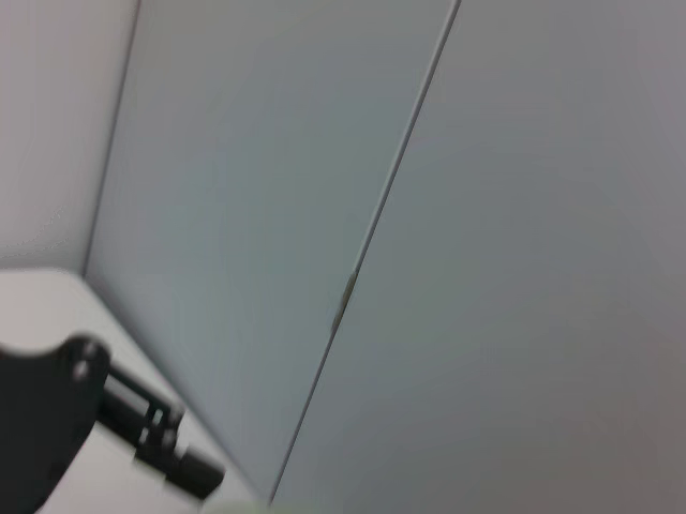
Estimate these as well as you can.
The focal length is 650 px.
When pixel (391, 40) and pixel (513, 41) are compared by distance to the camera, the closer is pixel (513, 41).
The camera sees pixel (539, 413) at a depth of 347mm.
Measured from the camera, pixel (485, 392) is 370mm away.
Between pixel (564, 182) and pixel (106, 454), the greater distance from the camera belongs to pixel (106, 454).
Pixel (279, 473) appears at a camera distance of 506mm.
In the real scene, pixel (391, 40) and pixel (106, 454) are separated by 377mm, point to point.
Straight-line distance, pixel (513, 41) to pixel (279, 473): 354mm.
